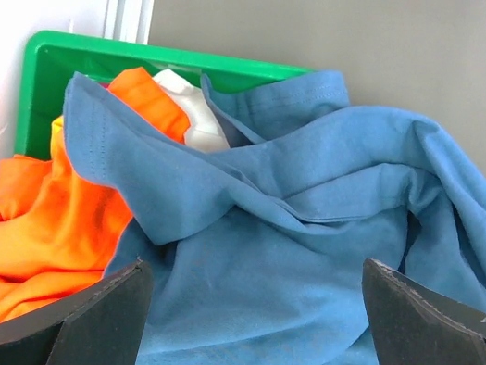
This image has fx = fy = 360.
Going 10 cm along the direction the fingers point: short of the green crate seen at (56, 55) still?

Yes

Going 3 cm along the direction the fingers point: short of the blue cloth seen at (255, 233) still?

Yes

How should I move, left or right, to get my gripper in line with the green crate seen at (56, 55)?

Left

